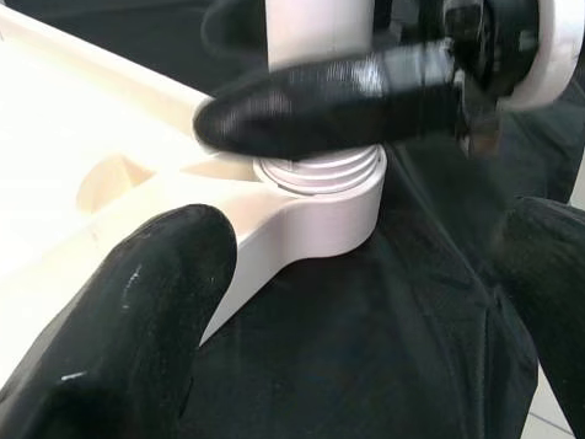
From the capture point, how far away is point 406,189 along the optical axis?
0.231m

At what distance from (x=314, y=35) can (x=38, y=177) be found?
155mm

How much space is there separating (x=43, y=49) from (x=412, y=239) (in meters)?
0.251

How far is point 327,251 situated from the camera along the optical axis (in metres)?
0.203

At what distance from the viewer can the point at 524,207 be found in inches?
3.50

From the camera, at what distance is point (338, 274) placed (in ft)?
0.645

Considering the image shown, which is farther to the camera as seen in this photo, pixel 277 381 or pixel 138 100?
pixel 138 100

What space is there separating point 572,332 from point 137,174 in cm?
18.9

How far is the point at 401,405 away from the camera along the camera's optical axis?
16.0cm

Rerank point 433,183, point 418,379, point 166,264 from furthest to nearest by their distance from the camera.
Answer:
point 433,183
point 418,379
point 166,264

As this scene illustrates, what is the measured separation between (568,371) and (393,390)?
98 mm

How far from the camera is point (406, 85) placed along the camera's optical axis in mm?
139

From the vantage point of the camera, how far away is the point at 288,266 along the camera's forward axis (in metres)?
0.203

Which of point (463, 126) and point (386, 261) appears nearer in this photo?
point (463, 126)

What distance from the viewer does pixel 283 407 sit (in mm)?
161

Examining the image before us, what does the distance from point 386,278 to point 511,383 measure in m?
0.058

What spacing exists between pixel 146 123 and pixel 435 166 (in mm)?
148

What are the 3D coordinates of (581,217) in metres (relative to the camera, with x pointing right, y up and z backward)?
(0.047, 0.000, -0.077)

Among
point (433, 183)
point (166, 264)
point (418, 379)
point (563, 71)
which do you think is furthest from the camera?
point (433, 183)

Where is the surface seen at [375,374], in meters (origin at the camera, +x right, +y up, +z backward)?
(0.028, -0.052, -0.167)

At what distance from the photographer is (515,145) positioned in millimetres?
256

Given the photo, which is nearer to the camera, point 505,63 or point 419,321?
point 505,63

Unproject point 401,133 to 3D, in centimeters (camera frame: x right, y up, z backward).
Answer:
(3.5, 2.7, -15.4)
